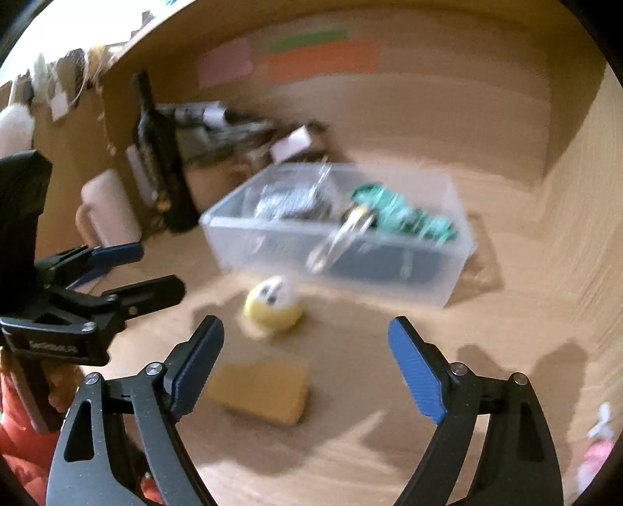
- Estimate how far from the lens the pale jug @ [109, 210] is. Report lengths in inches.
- Approximately 11.6 inches.
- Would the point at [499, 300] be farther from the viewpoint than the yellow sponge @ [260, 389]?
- Yes.
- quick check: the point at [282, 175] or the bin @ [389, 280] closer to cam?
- The bin @ [389, 280].
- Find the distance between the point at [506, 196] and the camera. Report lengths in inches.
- Approximately 12.0 inches.
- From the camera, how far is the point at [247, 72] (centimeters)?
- Approximately 35.1 centimeters.
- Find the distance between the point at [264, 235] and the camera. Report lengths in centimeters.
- Approximately 21.2 centimeters.
